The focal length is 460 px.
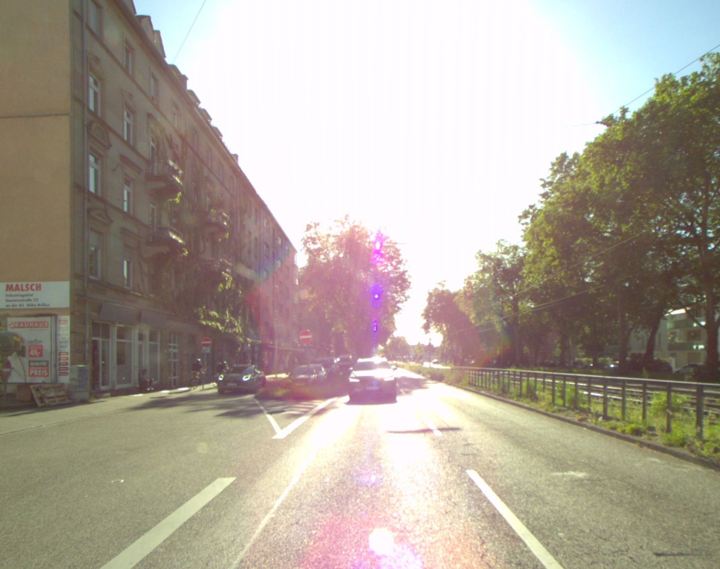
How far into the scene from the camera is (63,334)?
17.9m

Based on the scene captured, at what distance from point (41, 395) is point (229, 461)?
12152 millimetres

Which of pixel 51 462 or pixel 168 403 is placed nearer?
pixel 51 462

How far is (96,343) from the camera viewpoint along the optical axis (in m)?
22.8

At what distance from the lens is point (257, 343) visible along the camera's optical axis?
45800 millimetres

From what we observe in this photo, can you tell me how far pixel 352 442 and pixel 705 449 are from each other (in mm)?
5836

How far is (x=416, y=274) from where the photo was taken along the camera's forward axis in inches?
2421

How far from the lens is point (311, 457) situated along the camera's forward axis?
307 inches

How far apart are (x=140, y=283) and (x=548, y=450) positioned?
70.4 feet

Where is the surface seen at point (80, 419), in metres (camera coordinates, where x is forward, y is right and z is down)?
(14.13, -8.63, 4.19)

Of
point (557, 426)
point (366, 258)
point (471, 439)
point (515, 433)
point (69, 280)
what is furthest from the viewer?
point (366, 258)

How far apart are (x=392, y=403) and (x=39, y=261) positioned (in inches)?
572

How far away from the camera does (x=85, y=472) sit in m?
7.26

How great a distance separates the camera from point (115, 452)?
891cm

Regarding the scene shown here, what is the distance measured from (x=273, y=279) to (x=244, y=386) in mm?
31276

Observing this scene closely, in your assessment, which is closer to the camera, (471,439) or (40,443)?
(471,439)

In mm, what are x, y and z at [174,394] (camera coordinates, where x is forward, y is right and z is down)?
(22996, -9291, 5586)

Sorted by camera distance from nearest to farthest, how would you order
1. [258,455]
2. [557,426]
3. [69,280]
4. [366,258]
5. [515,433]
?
[258,455] < [515,433] < [557,426] < [69,280] < [366,258]

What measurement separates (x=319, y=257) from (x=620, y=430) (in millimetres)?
52454

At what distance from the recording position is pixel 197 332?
30495mm

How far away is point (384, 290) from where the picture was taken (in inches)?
2163

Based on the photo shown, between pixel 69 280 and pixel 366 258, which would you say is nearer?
pixel 69 280

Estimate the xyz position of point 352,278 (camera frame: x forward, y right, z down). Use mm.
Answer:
(55088, -794, -481)
